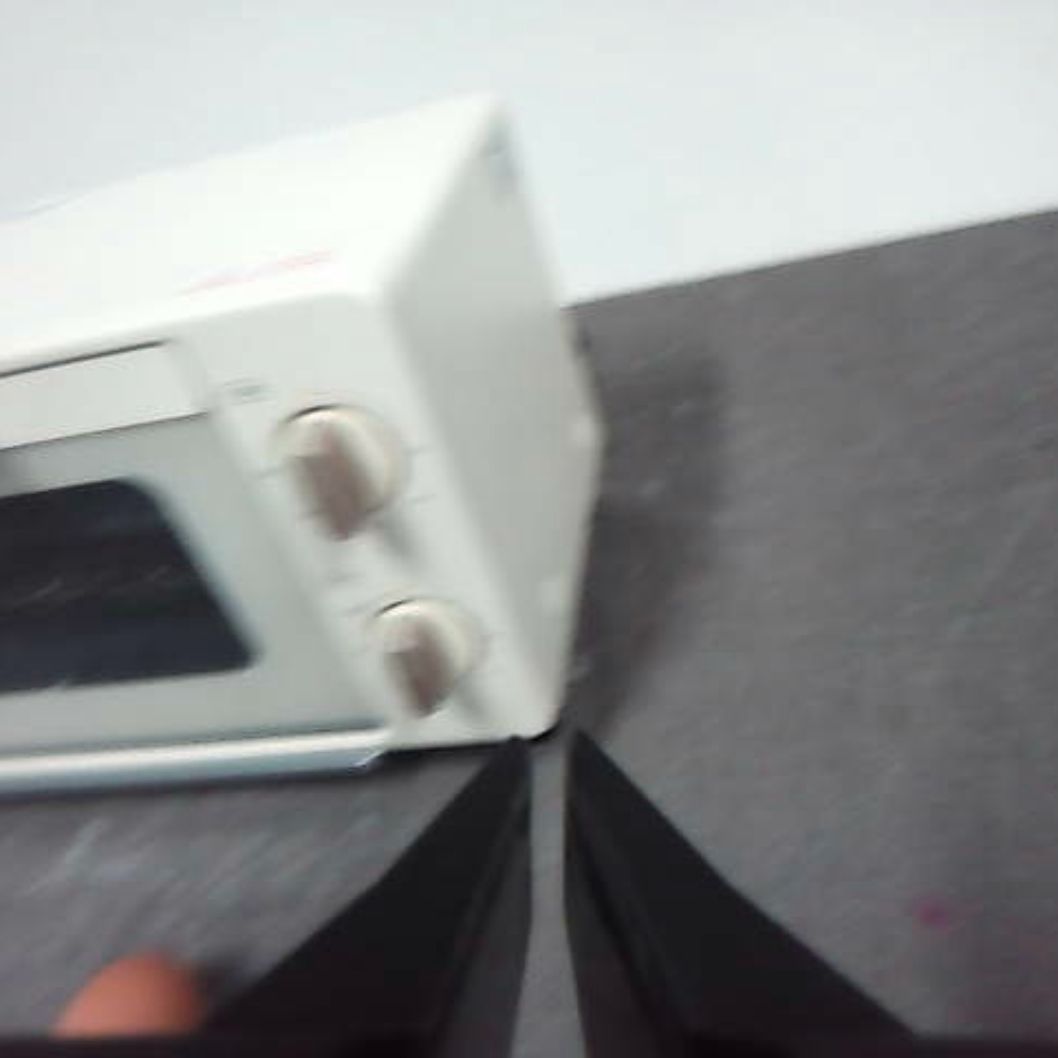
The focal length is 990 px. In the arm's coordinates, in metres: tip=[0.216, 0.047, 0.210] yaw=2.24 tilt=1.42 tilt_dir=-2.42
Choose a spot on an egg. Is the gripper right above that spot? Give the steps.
Egg: at (135, 999)
Where the gripper would land: below the picture
Error right in the picture ~ -0.175 m
Error up in the picture ~ 0.096 m
Picture right, in the arm's axes = (cos(yaw), sin(yaw)) = (cos(2.24), sin(2.24)) = (-0.620, 0.784)
Picture up, in the arm's axes = (-sin(yaw), cos(yaw)) = (-0.784, -0.620)
Move = error right * picture right + error up * picture up = -0.175 * (-0.620, 0.784) + 0.096 * (-0.784, -0.620) = (0.033, -0.197) m
Target = tip + move = (0.216, 0.047) + (0.033, -0.197) = (0.249, -0.150) m
Length of the move = sqrt(0.033**2 + (-0.197)**2) = 0.200 m
Lined up (within 0.02 m)? 0.200 >= 0.02, so no
